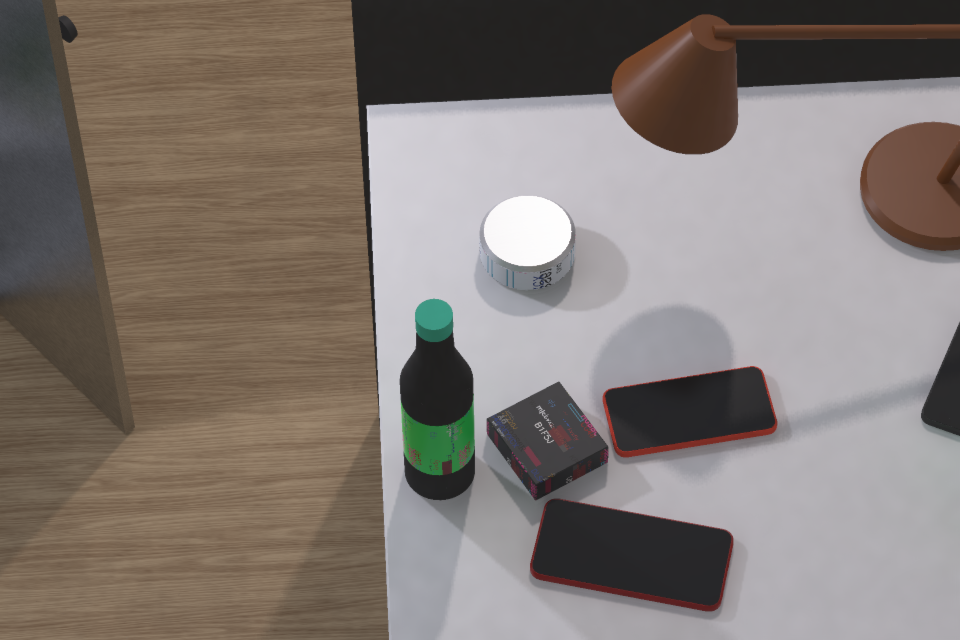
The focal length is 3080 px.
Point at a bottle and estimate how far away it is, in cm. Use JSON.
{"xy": [437, 408], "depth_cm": 248.0}
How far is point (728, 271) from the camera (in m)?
2.727
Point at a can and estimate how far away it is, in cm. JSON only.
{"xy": [527, 242], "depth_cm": 270.4}
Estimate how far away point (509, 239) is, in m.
2.706
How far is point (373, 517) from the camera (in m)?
3.418
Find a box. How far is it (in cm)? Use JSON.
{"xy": [547, 440], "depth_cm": 259.7}
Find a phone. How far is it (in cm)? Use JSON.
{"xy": [632, 554], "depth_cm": 255.3}
